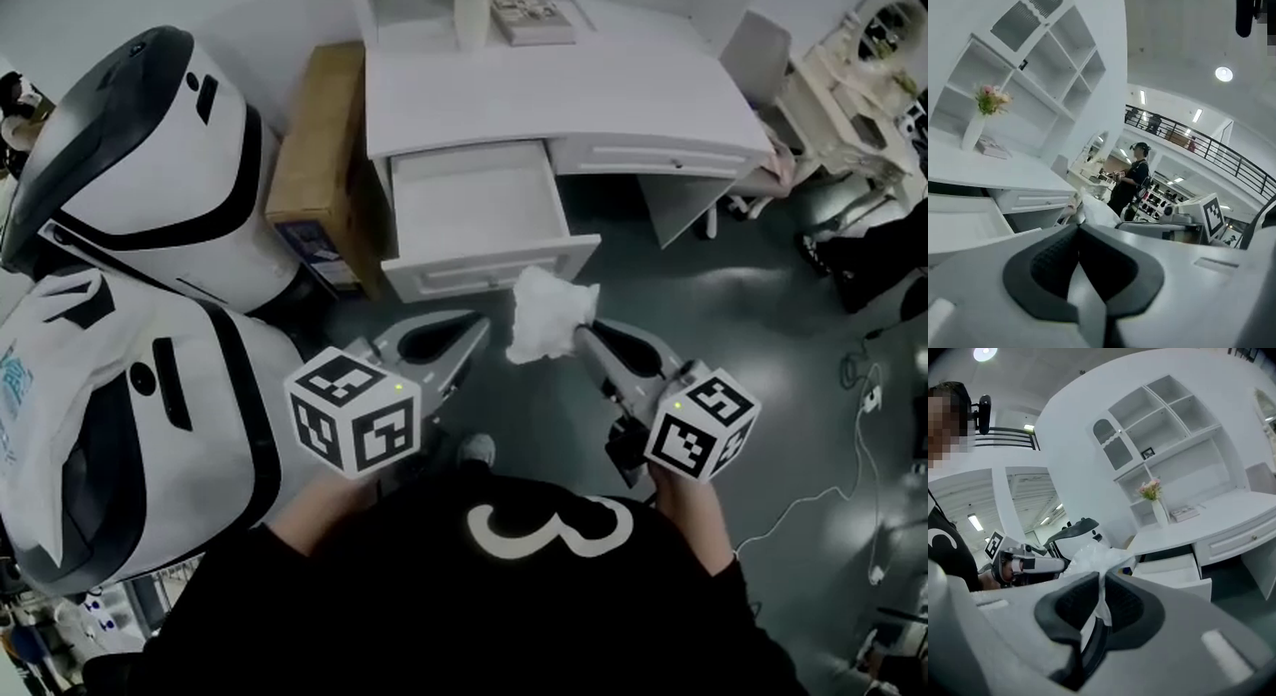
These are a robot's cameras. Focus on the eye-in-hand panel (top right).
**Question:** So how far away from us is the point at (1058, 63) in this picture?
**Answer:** Roughly 84.6 cm from the viewpoint.

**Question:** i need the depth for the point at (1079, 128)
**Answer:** Depth: 168.2 cm.

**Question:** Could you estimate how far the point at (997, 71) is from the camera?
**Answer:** I'd say 54.7 cm.

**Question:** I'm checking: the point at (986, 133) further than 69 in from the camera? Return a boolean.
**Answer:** false

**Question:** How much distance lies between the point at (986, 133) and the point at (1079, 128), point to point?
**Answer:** ~115.6 cm

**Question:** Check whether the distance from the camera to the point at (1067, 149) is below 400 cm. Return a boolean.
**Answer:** true

